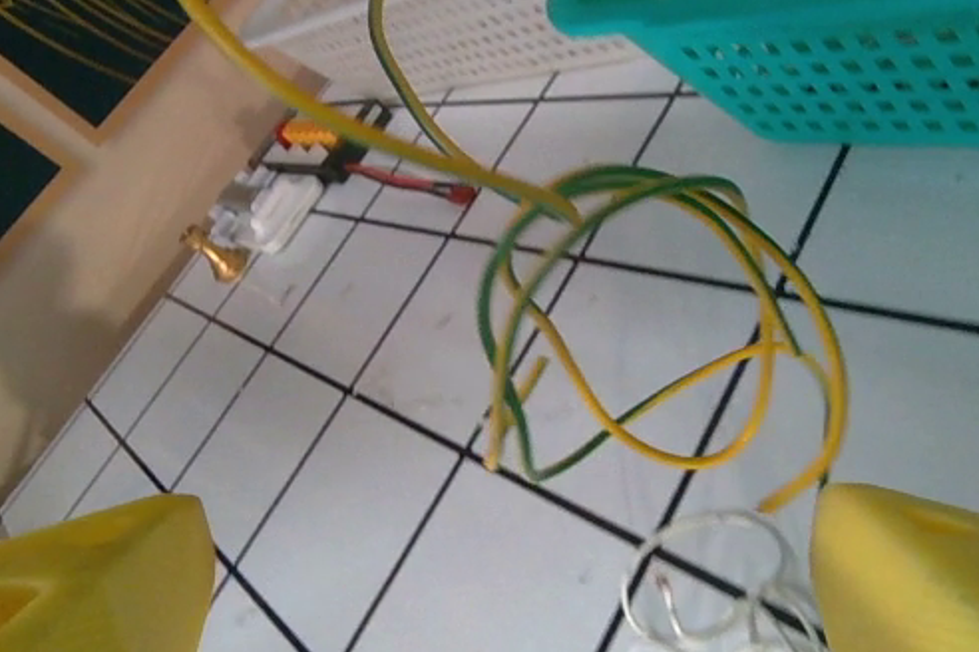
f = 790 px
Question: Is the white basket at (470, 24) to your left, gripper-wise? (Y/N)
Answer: Y

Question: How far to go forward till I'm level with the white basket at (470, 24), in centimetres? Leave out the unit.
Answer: 37.1

